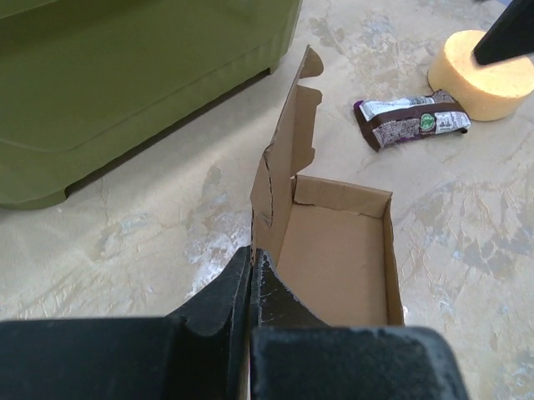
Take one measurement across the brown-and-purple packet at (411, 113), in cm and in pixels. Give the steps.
True size ≈ 4.6 cm
Edge pixels: (408, 97), (417, 139)
Apparent size = √((417 − 408)² + (139 − 97)²) = 43 px
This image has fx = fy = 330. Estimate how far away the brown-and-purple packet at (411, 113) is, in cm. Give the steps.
Depth = focal length × true size / apparent size = 330 × 4.6 / 43 = 35.3 cm
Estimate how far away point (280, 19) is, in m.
0.29
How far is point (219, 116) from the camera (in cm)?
32.4
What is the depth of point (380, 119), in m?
0.32
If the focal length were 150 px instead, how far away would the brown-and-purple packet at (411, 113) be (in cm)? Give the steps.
Depth = focal length × true size / apparent size = 150 × 4.6 / 43 = 16.0 cm
